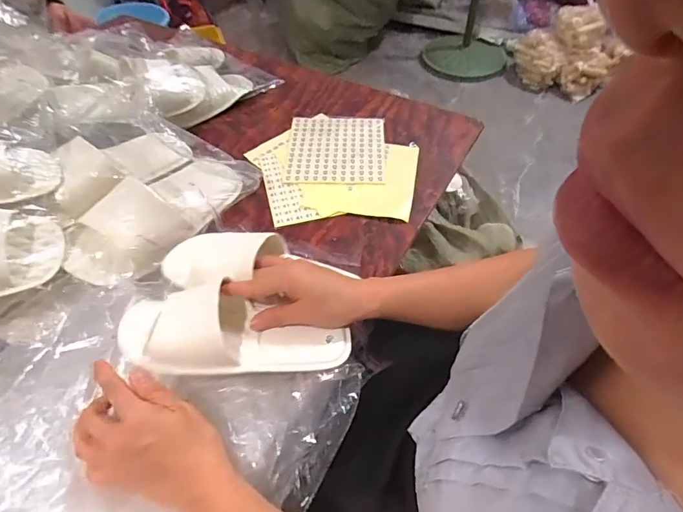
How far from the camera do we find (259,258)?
18.19 inches

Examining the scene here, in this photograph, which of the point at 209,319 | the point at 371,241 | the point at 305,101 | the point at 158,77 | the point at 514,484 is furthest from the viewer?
the point at 305,101

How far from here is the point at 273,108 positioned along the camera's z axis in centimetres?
77.2

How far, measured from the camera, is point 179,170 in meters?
0.592

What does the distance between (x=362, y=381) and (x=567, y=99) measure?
2.058 metres

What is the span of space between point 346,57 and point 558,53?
0.998 meters

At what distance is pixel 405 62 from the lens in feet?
7.716

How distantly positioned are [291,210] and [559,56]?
1.935 m

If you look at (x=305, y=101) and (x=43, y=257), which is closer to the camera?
(x=43, y=257)

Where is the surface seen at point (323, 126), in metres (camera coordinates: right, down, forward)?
(-0.032, -0.224, 0.722)

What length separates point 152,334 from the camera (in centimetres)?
41.5

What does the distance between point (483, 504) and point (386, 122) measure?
2.029 ft

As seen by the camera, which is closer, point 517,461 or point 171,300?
point 517,461

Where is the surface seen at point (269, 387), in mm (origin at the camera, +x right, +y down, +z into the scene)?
(-74, 136, 428)

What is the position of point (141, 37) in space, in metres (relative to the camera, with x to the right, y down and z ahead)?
(-0.375, -0.408, 0.777)

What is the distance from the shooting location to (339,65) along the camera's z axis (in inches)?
81.21

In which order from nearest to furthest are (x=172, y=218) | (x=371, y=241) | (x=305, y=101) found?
(x=172, y=218), (x=371, y=241), (x=305, y=101)

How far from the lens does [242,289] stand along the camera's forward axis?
0.435 m

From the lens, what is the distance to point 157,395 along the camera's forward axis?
0.376 m

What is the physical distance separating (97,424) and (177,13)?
95.05 inches

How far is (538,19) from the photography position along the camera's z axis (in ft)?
7.244

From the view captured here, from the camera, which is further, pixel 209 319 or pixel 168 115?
pixel 168 115

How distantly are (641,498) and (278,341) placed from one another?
336 mm
